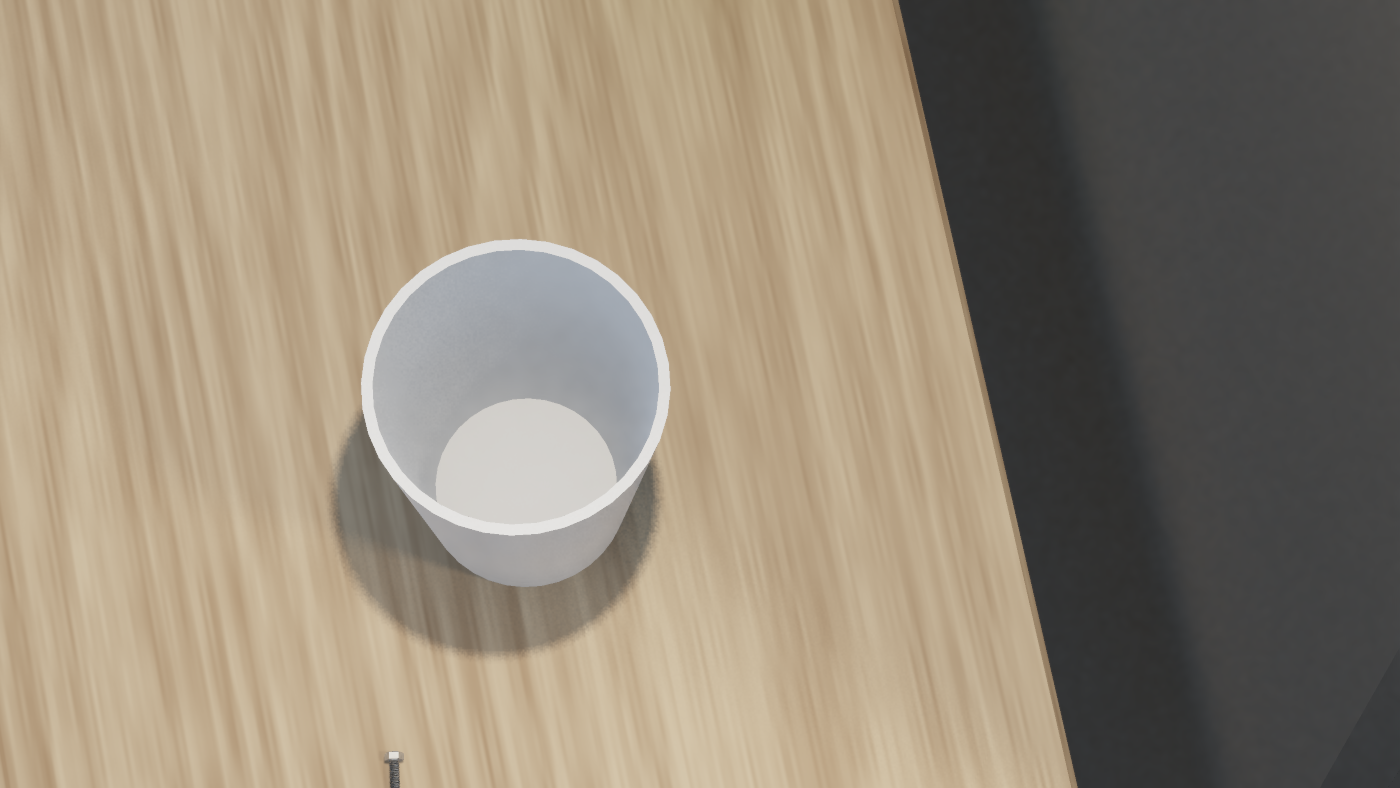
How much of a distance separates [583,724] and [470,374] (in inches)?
4.07

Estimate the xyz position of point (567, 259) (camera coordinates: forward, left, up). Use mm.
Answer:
(1371, 35, 36)

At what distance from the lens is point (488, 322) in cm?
141.0

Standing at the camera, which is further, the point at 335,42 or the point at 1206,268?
the point at 335,42

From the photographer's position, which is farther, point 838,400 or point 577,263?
point 838,400

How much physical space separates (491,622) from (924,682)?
0.405 feet

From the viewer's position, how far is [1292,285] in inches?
46.43

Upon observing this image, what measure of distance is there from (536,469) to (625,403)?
0.163ft

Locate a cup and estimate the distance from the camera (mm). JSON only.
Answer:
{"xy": [517, 405], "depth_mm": 1461}

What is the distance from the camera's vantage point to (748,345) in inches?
57.90

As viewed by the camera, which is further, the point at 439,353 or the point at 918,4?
the point at 918,4

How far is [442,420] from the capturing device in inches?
56.84

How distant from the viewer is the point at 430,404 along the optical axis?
1.43 m

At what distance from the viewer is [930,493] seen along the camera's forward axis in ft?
4.78

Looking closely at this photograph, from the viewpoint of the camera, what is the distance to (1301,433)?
1.21 meters

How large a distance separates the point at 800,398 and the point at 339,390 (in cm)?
13.2

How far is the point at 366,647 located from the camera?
4.740 feet

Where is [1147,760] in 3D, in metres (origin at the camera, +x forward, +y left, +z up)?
(1.582, -0.138, -0.113)
